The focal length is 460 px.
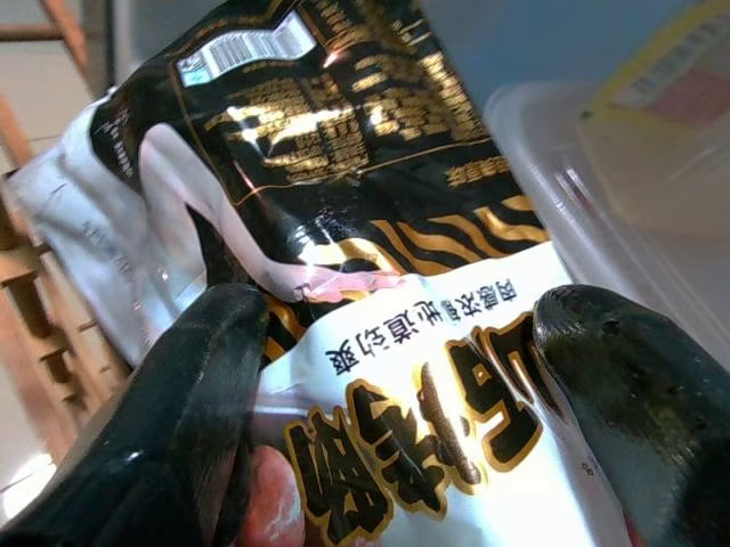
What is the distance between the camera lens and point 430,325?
0.303 ft

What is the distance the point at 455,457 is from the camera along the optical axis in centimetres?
8.3

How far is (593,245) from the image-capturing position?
0.13 metres

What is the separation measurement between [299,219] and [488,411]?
0.179 ft

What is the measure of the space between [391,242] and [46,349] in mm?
300

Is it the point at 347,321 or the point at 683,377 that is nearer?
the point at 683,377

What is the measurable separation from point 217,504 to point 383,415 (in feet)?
0.10

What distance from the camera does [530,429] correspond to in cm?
8.8

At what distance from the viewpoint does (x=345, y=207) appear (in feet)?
0.34

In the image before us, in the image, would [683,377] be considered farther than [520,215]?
No

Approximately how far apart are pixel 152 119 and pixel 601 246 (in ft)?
0.40

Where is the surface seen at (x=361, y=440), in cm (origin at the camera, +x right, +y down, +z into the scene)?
(-0.1, 3.1, 8.4)

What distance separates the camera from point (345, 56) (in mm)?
119

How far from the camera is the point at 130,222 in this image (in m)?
0.13

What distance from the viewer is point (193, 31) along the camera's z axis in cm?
12.0

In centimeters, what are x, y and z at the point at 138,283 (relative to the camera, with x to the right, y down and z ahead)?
(-6.3, 0.4, 12.7)

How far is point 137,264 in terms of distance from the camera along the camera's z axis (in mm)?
127

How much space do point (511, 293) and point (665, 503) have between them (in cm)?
4.7

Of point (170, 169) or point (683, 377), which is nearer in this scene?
point (683, 377)

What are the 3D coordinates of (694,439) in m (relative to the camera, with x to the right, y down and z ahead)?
(0.044, 0.023, 0.062)

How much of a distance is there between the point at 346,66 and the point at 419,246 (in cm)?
5.2
